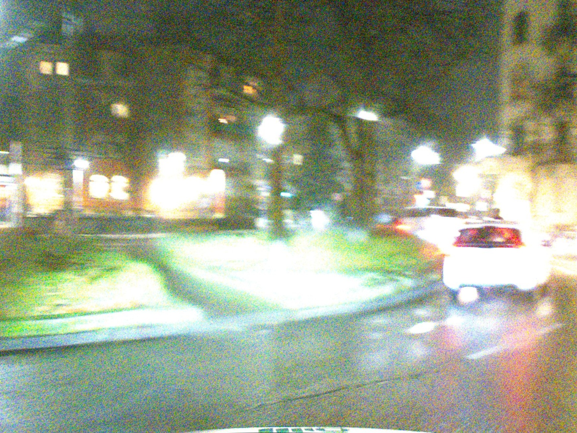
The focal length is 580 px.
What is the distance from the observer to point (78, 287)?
7396 millimetres

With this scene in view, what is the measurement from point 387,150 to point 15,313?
15942 mm

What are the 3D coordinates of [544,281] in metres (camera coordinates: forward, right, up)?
(12.18, 5.29, -1.28)

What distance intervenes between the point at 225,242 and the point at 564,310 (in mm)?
8600

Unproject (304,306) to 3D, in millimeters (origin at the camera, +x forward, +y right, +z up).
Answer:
(9119, 242, -1340)

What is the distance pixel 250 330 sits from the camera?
8.01 m

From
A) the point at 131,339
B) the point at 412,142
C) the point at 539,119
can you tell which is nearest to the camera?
the point at 131,339

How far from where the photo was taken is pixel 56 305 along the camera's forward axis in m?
7.19

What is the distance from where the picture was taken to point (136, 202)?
2218 inches

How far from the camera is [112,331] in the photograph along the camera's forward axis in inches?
278

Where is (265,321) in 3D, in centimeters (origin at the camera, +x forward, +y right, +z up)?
(838, -33, -144)

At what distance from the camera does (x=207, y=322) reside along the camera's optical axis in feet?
25.6

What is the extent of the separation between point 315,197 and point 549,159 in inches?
1398

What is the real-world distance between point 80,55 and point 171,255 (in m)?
6.22

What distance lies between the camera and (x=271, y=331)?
796cm

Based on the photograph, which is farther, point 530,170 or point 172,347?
point 530,170

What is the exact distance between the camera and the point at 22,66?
9.94 m

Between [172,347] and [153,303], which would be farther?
[153,303]

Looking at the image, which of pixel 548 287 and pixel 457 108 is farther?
pixel 457 108

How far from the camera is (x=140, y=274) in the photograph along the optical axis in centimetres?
875

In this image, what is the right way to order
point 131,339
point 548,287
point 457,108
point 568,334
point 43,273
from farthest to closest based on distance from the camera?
1. point 457,108
2. point 548,287
3. point 43,273
4. point 568,334
5. point 131,339

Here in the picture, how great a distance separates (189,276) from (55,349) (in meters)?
5.63

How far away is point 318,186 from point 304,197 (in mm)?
2451
